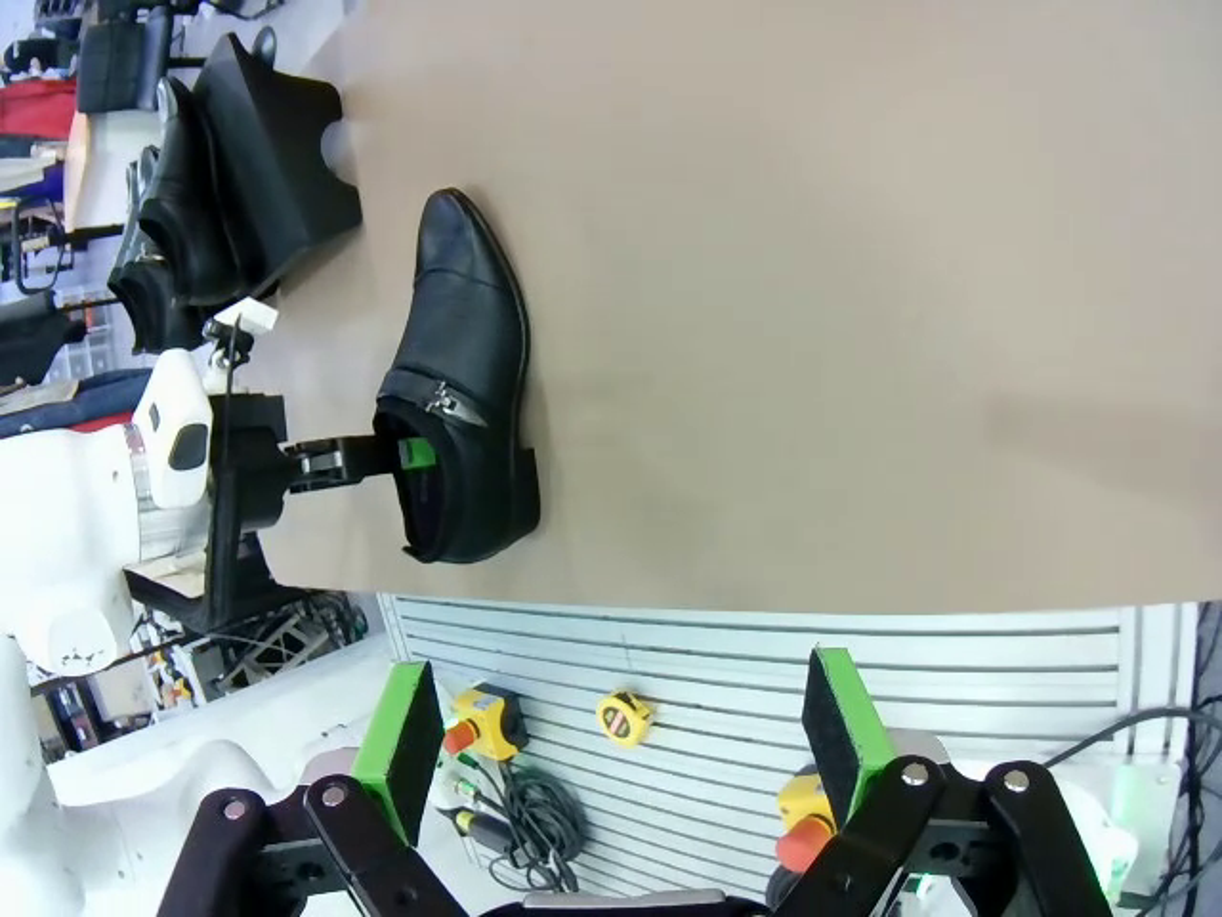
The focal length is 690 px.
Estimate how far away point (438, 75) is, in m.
0.491
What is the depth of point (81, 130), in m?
2.244
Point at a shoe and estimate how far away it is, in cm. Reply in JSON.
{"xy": [463, 383], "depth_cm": 46.7}
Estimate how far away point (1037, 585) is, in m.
0.302
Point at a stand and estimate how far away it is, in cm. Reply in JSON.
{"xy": [268, 146], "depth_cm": 53.2}
